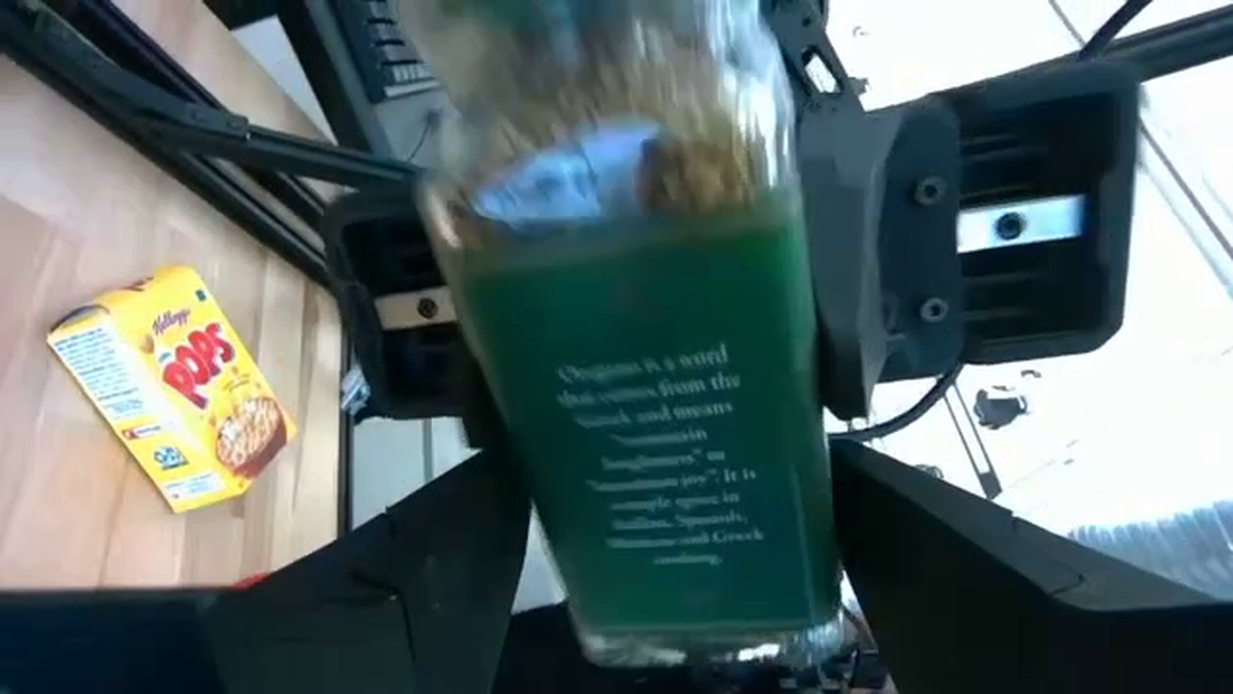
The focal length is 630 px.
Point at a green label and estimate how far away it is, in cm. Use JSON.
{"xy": [644, 338], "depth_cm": 7.5}
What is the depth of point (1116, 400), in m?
2.111
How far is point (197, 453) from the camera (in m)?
0.339
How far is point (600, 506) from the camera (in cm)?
8.8
